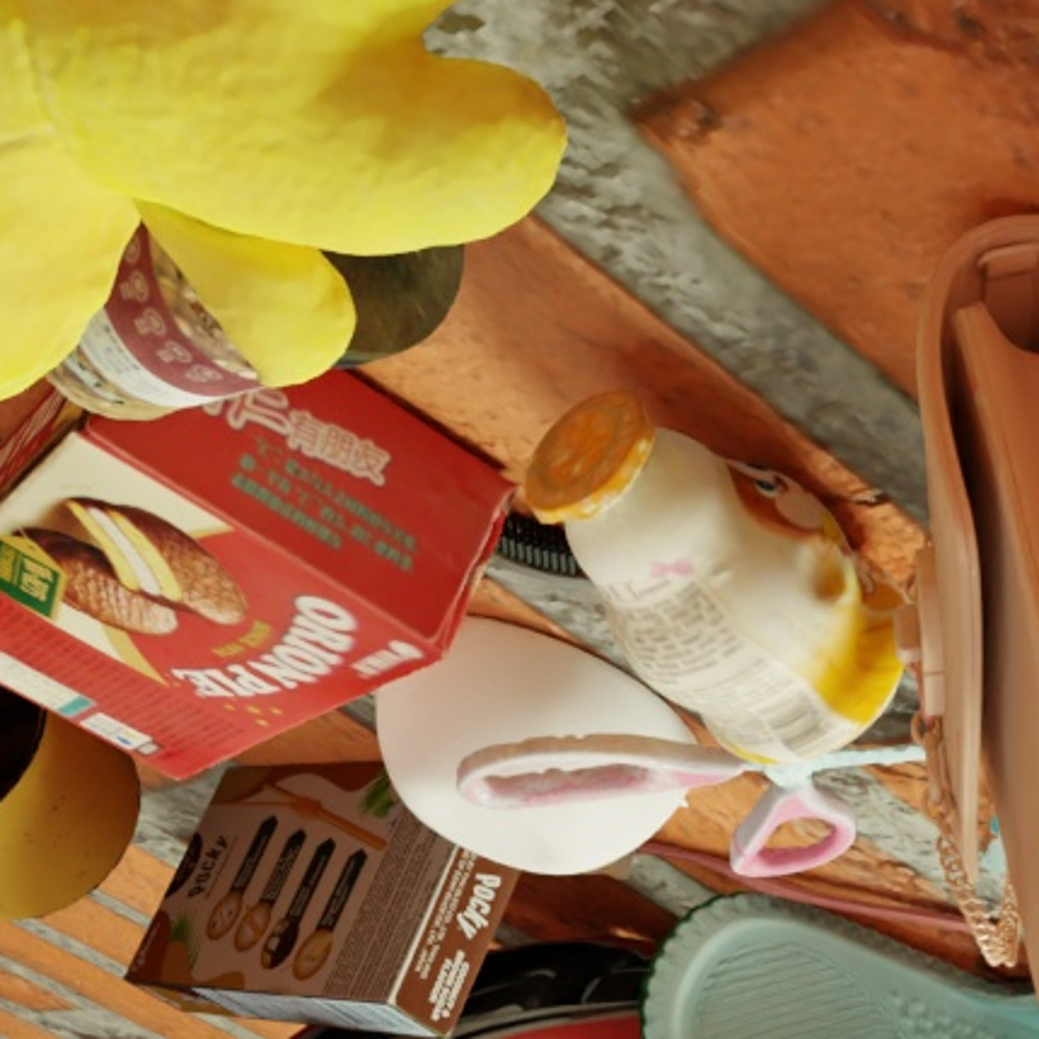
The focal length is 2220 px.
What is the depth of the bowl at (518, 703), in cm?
74.7
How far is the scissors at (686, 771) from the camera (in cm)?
67.1
